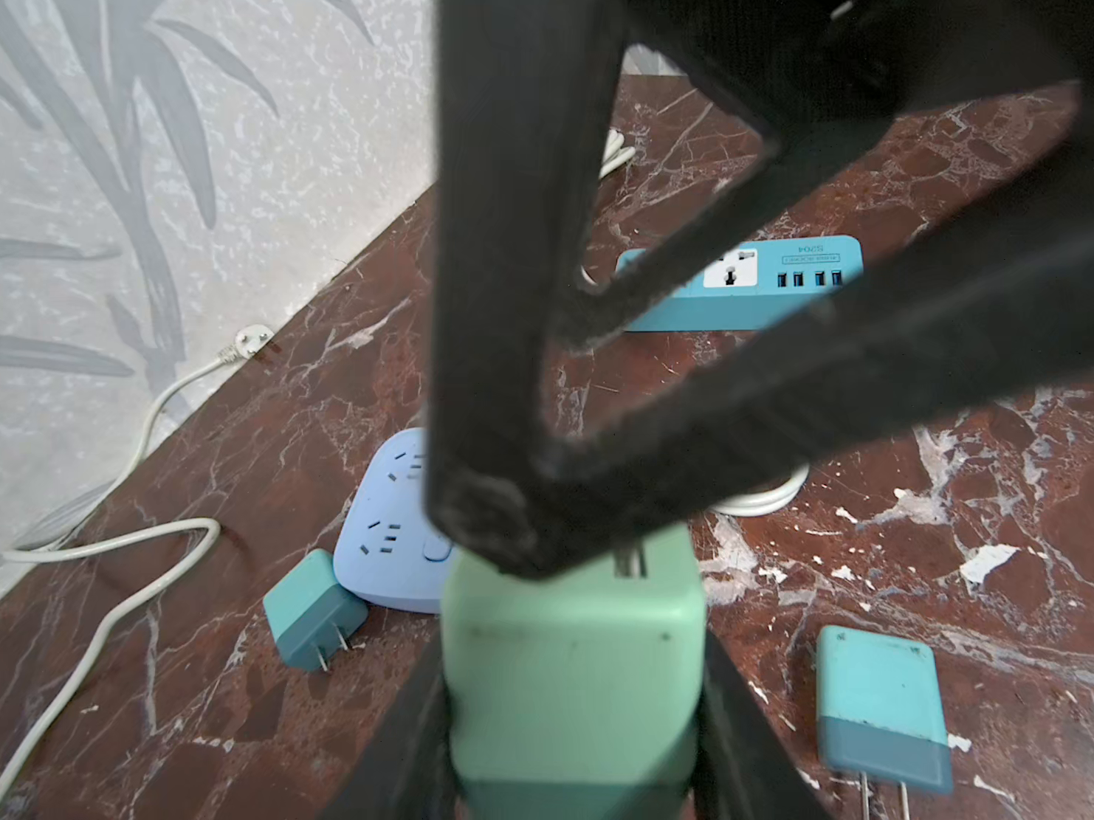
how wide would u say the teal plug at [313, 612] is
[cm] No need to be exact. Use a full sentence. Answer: To fit around the teal plug at [313, 612], the fingers should spread 5 centimetres.
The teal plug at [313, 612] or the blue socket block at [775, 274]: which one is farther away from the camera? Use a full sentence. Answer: Depth comparison of the teal plug at [313, 612] and the blue socket block at [775, 274]: the farther is the blue socket block.
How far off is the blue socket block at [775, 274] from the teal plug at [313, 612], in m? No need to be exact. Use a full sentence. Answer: The distance separating the teal plug at [313, 612] and the blue socket block at [775, 274] is roughly 0.33 metres.
